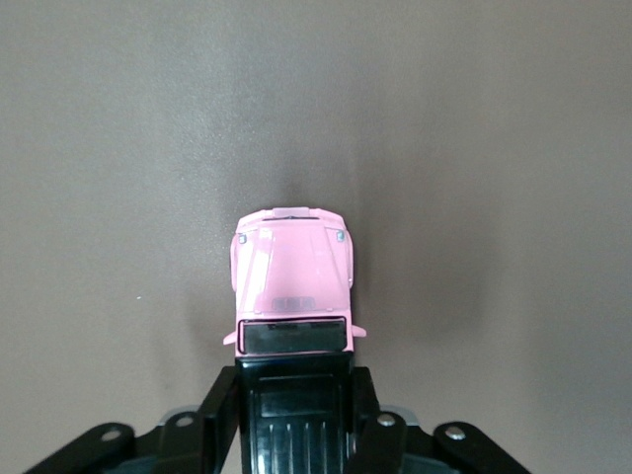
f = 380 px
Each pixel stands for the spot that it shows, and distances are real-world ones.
From the point at (432,169) to the point at (374,180) it is 2.7 centimeters.
Straight-line distance, the point at (18,65) to the point at (294,248): 14.1 centimeters.
When the point at (98,417) and the point at (294,248) are compared by distance to the camera, the closer is the point at (294,248).
The distance of the point at (59,150) from the point at (557,22) is about 22.9 centimeters.
The camera sees the point at (59,150) at a depth of 16.6 centimeters.
The camera is separated from the point at (374,180) by 17.6 centimeters.
Seen from the camera, the point at (18,65) lies at a depth of 16.0 centimeters.
The z-distance from the camera to the point at (432,169) is 17.5 centimeters.
